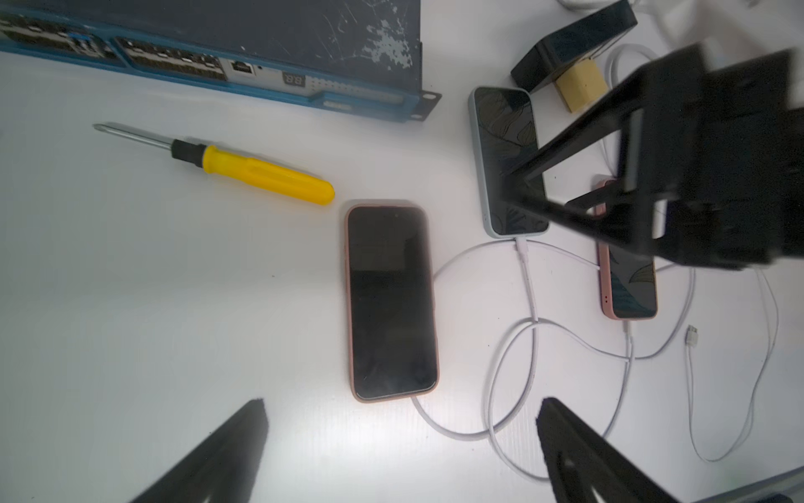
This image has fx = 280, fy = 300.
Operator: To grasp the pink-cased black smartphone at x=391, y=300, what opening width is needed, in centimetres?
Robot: 7.6 centimetres
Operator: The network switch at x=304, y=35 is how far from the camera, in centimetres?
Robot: 20.5 centimetres
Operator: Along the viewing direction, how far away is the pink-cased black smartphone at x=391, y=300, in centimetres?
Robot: 23.6 centimetres
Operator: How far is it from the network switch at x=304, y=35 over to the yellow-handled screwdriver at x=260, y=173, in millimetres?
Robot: 100 millimetres
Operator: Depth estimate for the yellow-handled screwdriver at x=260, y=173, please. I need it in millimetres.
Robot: 210 millimetres
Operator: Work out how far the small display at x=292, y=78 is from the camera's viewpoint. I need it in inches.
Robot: 8.5 inches
